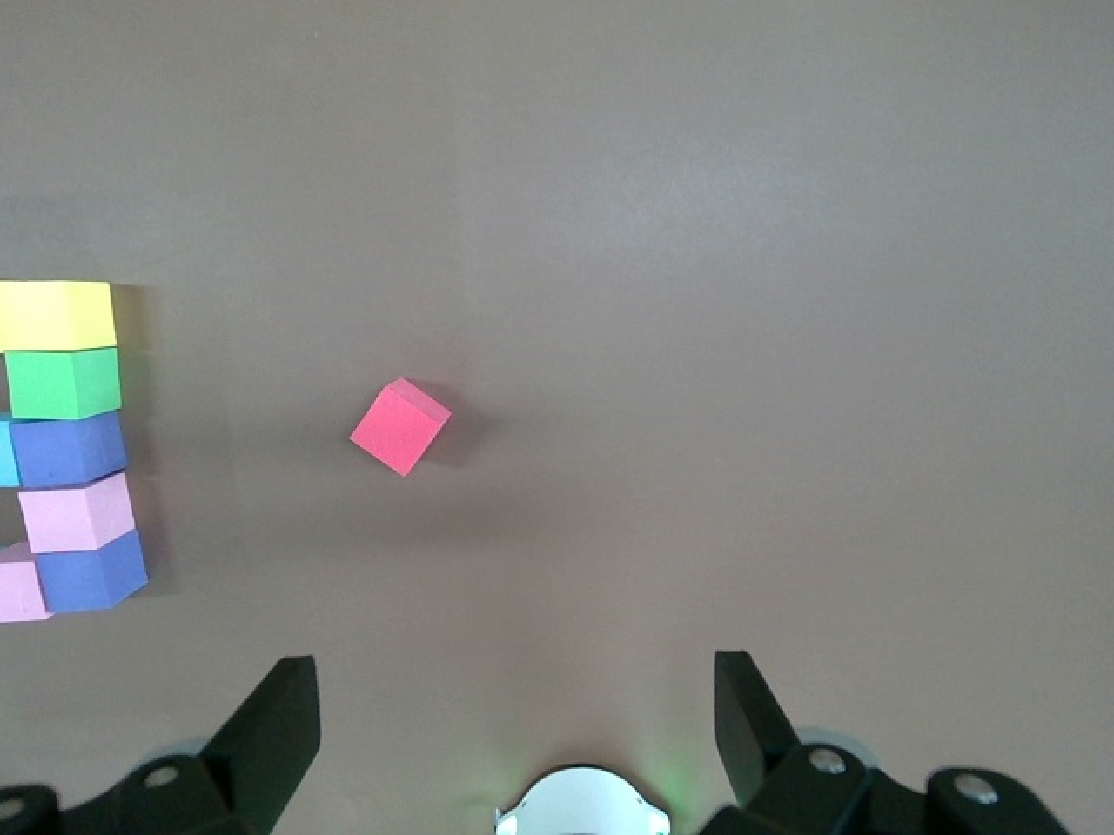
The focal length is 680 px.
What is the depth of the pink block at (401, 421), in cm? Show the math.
True size ≈ 7.2 cm
Edge pixels: (377, 456), (423, 393)
Apparent size = √((423 - 377)² + (456 - 393)²) = 78 px
Distance = focal length · true size / apparent size = 680 · 7.2 / 78 = 62.8 cm
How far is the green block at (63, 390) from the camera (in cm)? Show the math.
True size ≈ 5.9 cm
Edge pixels: (62, 352), (65, 418)
Apparent size = √((65 - 62)² + (418 - 352)²) = 66 px
Distance = focal length · true size / apparent size = 680 · 5.9 / 66 = 60.8 cm
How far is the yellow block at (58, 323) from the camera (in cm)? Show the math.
True size ≈ 6.1 cm
Edge pixels: (58, 280), (58, 350)
Apparent size = 350 - 280 = 70 px
Distance = focal length · true size / apparent size = 680 · 6.1 / 70 = 59.3 cm
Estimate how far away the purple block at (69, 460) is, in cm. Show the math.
True size ≈ 5.8 cm
Edge pixels: (66, 422), (72, 484)
Apparent size = √((72 - 66)² + (484 - 422)²) = 62 px
Distance = focal length · true size / apparent size = 680 · 5.8 / 62 = 63.6 cm
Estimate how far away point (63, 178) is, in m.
0.620
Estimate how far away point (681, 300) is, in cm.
63.3
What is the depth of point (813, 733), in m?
0.716
